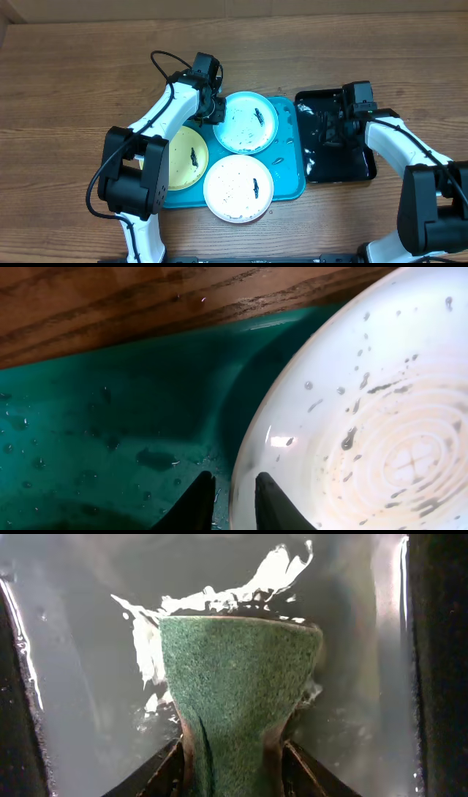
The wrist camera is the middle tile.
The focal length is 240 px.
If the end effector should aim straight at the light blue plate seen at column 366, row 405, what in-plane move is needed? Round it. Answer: 2 in to the right and 1 in up in the gripper frame.
